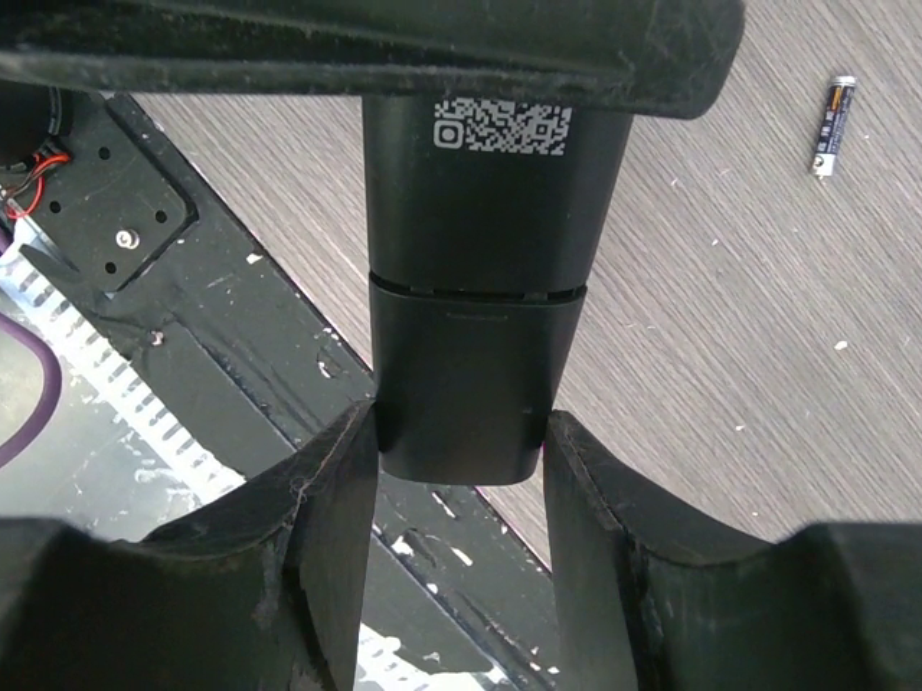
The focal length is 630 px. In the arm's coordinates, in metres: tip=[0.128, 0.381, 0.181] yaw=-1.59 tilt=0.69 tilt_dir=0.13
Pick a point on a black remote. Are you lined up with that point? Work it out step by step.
Black remote: pixel (480, 231)
Spot straight below the gripper: (461, 417)
Gap right in the image ≈ 0.008 m
Gap up in the image ≈ 0.044 m
Image right, in the arm's axes = (cos(yaw), sin(yaw)) = (cos(-1.59), sin(-1.59)) = (-0.019, -1.000)
Image up, in the arm's axes = (-sin(yaw), cos(yaw)) = (1.000, -0.019)
Move = gap right × image right + gap up × image up = 0.008 × (-0.019, -1.000) + 0.044 × (1.000, -0.019) = (0.044, -0.009) m
Goal = tip + move = (0.128, 0.381) + (0.044, -0.009) = (0.172, 0.372) m
Distance to move = √(0.044² + (-0.009)²) = 0.045 m
Lined up (within 0.02 m)? 0.045 ≥ 0.02, so no
